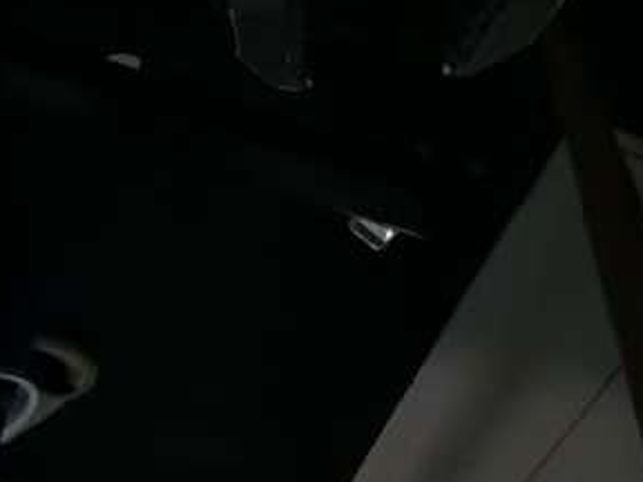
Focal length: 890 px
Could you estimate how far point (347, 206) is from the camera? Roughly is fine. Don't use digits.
Seven hundred sixty-six millimetres.
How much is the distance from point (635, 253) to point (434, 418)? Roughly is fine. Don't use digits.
Five hundred fifty millimetres.
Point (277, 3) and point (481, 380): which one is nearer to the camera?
Point (277, 3).
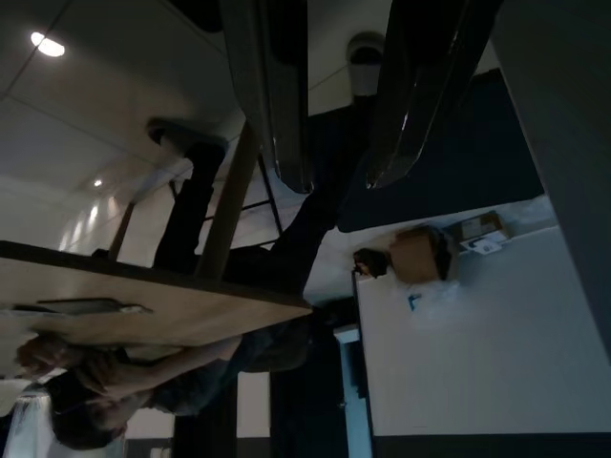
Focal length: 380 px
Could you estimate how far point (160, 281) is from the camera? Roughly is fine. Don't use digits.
Four hundred fifty-five millimetres.
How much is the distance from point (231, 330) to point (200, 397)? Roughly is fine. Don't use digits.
Three hundred eighty-nine millimetres.
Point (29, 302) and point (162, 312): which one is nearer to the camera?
Point (29, 302).
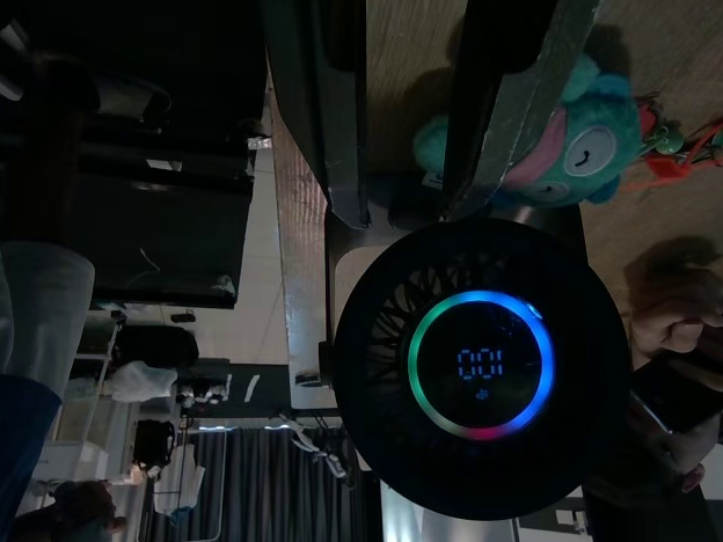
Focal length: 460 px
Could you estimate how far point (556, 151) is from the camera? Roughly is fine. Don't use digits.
One hundred ninety-one millimetres.
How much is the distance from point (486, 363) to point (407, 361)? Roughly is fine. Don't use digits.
Twenty-four millimetres.
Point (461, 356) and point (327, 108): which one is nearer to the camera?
Point (327, 108).
